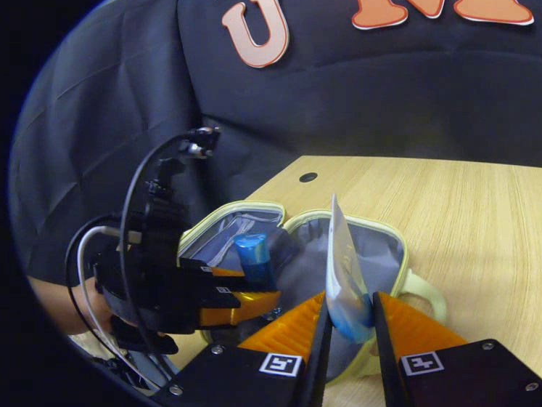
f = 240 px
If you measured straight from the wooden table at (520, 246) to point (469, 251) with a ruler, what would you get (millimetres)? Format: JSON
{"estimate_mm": 88}
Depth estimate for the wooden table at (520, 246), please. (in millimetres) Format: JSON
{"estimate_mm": 174}
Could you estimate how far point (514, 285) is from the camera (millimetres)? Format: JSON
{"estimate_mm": 147}
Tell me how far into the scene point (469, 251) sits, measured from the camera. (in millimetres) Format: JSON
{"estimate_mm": 228}
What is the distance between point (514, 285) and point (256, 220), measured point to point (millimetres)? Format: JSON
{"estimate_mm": 439}
